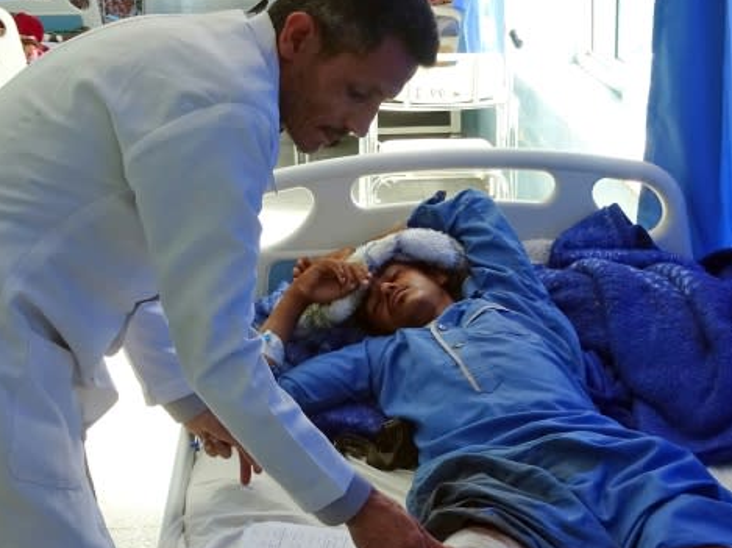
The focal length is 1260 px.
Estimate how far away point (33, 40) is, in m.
6.16
